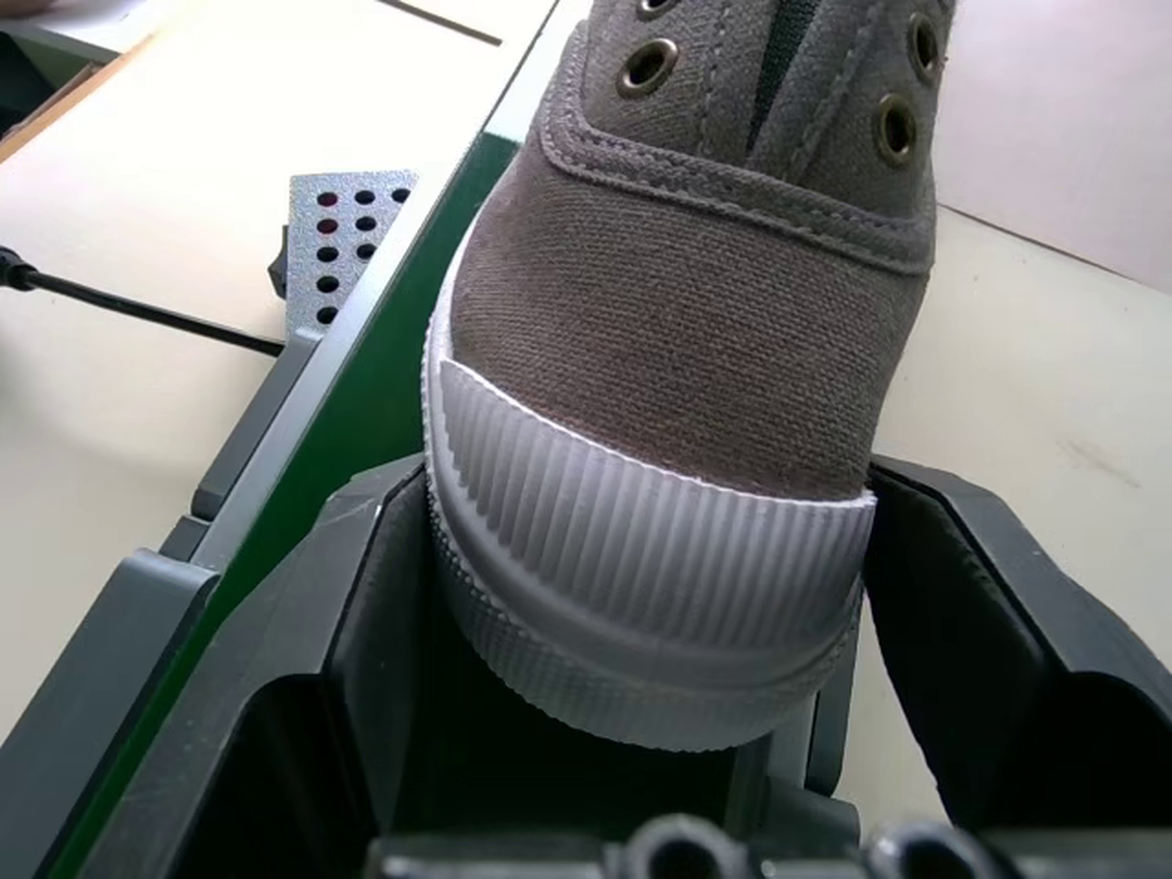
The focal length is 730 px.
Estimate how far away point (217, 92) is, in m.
0.24
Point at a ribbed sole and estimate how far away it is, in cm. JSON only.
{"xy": [661, 608], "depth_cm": 7.3}
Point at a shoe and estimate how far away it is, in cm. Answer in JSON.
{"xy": [682, 297], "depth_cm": 7.4}
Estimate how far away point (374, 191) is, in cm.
18.3
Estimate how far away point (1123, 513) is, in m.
0.17
